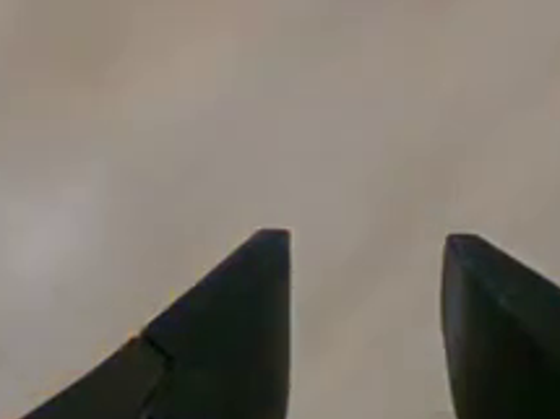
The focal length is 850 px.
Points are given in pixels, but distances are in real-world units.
line length the point at (87, 191) to the point at (63, 347) = 4.5 centimetres
depth at the point at (397, 152) = 21.7 centimetres
camera depth of the point at (220, 178) = 21.3 centimetres
distant one of the point at (235, 193), the point at (553, 310) = The point at (235, 193)
depth difference (the point at (63, 347) farther than the point at (173, 324)) = 14.8 centimetres
line length the point at (220, 178) to the point at (553, 310) = 13.9 centimetres
the point at (87, 191) z distance from camera = 21.0 centimetres
true distance the point at (173, 324) to the point at (397, 152) = 14.6 centimetres
